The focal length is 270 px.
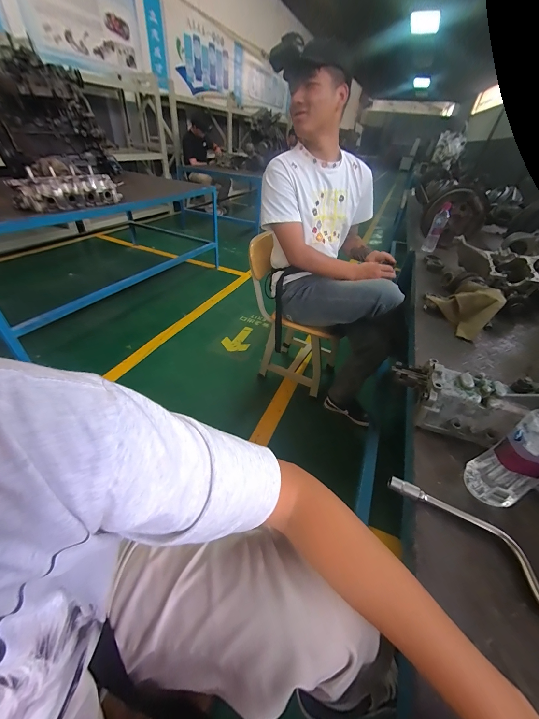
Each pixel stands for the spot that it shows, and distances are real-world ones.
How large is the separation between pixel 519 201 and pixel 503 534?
6.855 ft

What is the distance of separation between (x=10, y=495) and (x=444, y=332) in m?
0.903

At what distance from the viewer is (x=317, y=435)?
1.432 metres

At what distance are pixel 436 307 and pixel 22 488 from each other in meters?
0.991

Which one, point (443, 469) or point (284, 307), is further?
point (284, 307)

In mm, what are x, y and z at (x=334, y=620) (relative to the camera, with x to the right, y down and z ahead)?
(60, 239, 248)

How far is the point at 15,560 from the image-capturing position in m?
0.132

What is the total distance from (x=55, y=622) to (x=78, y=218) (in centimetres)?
174.6

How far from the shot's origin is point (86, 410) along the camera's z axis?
0.150 metres

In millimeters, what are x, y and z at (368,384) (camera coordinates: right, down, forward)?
(469, 118, 1286)

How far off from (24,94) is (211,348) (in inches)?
60.18

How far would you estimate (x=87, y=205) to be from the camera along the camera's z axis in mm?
1474

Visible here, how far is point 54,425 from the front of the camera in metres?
0.137

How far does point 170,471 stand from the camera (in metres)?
0.179

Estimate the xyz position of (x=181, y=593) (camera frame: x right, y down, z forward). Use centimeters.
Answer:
(-9.8, 26.1, 30.2)

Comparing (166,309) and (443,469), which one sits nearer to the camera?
(443,469)

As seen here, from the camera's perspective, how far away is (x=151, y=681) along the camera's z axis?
33.7 centimetres

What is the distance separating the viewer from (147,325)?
2052mm

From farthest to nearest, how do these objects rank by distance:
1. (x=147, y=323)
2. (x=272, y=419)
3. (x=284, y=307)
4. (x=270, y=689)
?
(x=147, y=323), (x=272, y=419), (x=284, y=307), (x=270, y=689)

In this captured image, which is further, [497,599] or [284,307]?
[284,307]

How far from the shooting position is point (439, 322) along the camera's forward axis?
0.807 metres

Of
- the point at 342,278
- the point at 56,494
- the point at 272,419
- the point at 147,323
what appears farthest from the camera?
the point at 147,323

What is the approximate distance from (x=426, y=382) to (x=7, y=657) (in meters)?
0.562
